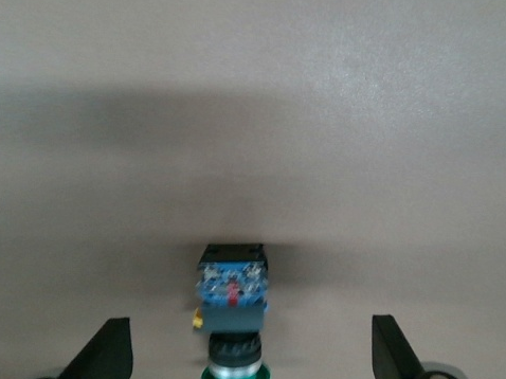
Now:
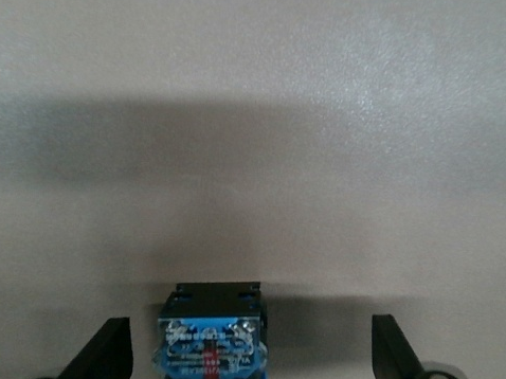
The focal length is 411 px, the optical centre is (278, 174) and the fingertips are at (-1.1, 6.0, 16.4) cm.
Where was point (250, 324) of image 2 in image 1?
[257, 267]
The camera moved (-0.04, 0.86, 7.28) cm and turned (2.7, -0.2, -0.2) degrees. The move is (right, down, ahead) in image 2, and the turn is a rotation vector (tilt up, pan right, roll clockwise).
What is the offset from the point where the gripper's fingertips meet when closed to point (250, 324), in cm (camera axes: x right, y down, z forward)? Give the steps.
In image 1: (257, 267)
Lens distortion: small
Corrected for the turn = (257, 267) rotated by (-2.7, 0.2, 0.2) degrees = (258, 288)
Shift in y = 288 - 324 = -36 px
Pixels from centre = 288 - 174 = 114 px
Depth = (focal length * move down - pixels from centre * move ahead) / shift = (411 * 0.86 - 114 * 7.28) / (-36) = (353.46 - 829.92) / (-36) = -476.46 / (-36) = 13.2 cm
Right of the camera = (x - centre x) * depth / focal length = (250 - 278) * 13.2 / 411 = -0.9 cm
Down from the camera = (y - centre y) * depth / focal length = (324 - 174) * 13.2 / 411 = 4.8 cm
From the fingertips = (right, down, depth) - fingertips = (-0.9, 4.8, 13.2) - (-1.1, 6.0, 16.4) = (0.2, -1.2, -3.2) cm
Between the fingers? maybe
